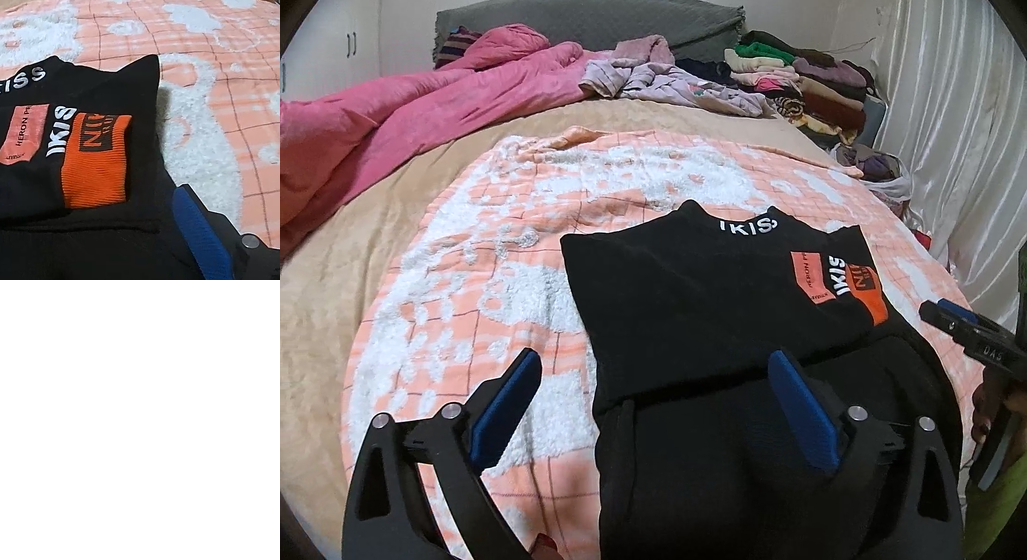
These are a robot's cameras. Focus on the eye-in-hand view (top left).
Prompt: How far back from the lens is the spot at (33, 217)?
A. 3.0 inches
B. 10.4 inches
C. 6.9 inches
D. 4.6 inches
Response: C

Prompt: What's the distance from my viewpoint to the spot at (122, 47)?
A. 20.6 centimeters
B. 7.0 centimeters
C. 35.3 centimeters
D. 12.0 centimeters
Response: C

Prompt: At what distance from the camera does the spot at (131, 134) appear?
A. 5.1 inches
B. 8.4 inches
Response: B

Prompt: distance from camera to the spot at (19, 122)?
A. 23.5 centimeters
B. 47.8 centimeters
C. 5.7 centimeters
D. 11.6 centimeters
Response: A

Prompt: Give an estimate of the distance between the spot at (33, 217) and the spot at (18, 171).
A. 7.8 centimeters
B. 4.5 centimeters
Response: B

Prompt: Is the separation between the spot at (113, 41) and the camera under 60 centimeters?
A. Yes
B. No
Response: A

